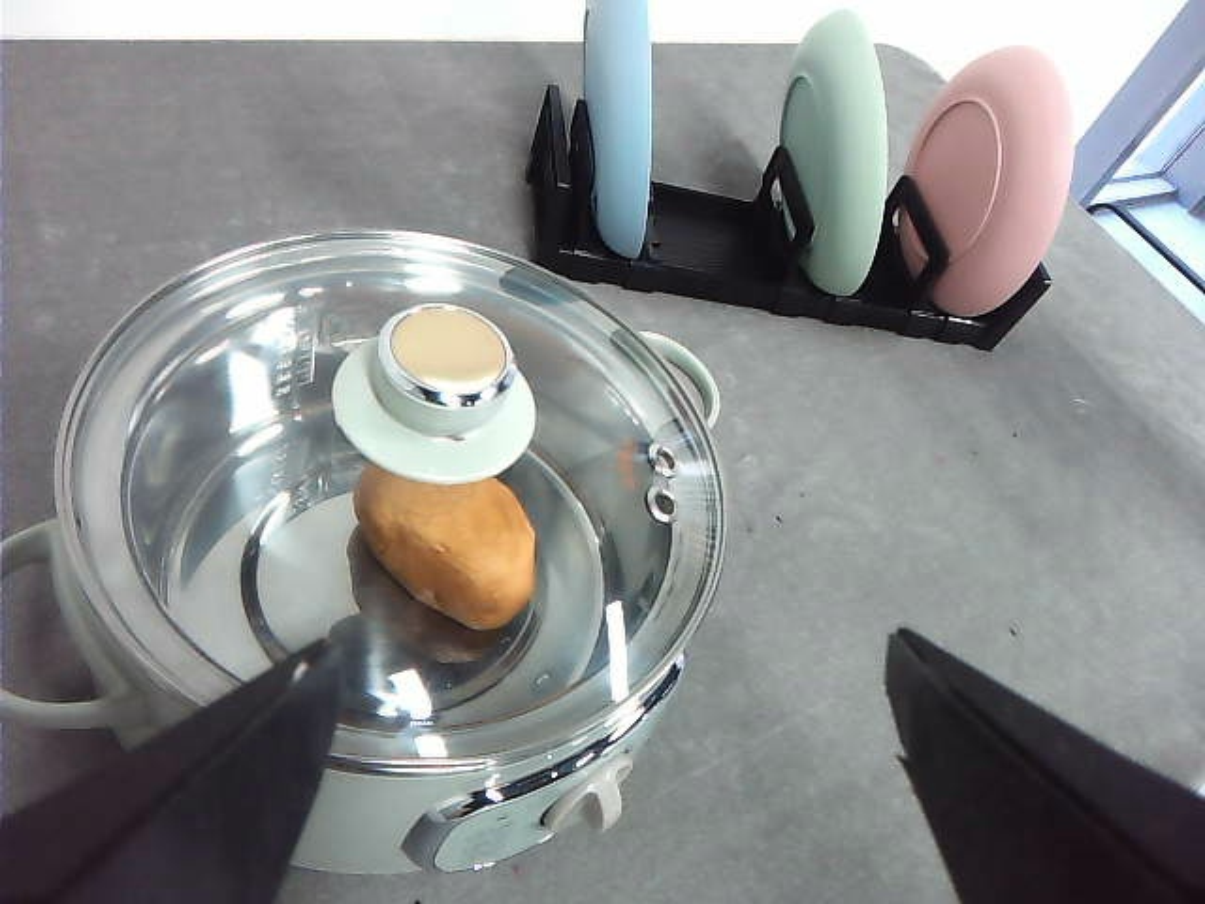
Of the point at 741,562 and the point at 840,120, the point at 741,562 is lower.
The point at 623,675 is 134 mm above the table.
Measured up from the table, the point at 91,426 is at 140 mm.
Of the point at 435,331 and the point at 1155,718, the point at 435,331 is higher.
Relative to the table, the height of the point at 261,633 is 46 mm.
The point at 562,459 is 67 mm above the table.
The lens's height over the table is 410 mm.
